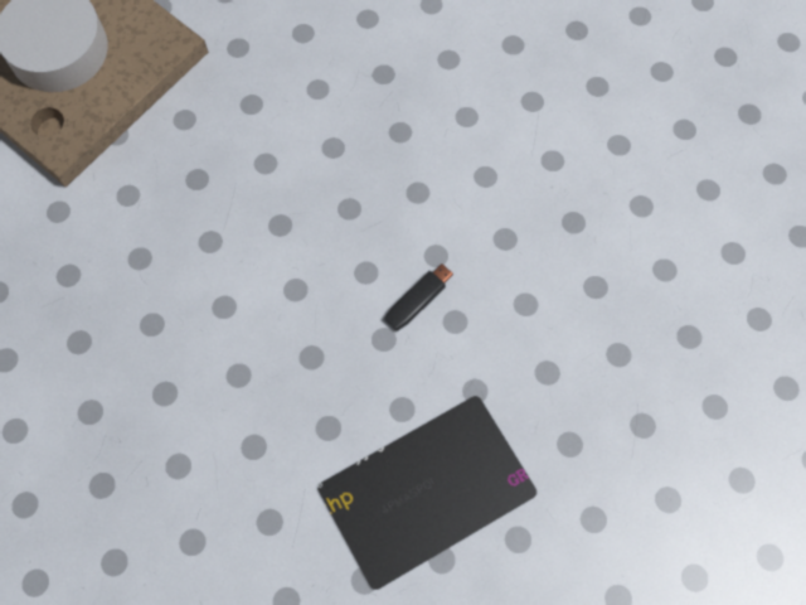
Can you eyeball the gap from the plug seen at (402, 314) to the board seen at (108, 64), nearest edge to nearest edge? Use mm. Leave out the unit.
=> 167
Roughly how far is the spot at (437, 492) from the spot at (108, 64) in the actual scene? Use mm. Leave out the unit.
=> 272
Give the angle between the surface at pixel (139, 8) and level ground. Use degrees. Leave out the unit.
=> 0
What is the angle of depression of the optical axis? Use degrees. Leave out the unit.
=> 70
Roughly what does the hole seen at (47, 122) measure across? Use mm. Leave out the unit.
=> 17
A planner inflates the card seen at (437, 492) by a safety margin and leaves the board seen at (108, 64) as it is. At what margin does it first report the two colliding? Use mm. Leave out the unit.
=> 198
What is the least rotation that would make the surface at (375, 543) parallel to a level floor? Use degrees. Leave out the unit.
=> 0
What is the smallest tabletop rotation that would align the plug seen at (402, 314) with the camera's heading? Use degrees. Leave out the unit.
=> 45
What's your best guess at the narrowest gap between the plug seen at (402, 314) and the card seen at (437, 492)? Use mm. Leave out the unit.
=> 44
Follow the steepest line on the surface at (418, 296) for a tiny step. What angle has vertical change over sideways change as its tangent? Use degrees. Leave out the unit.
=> 1
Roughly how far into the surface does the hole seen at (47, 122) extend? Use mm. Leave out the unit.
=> 11
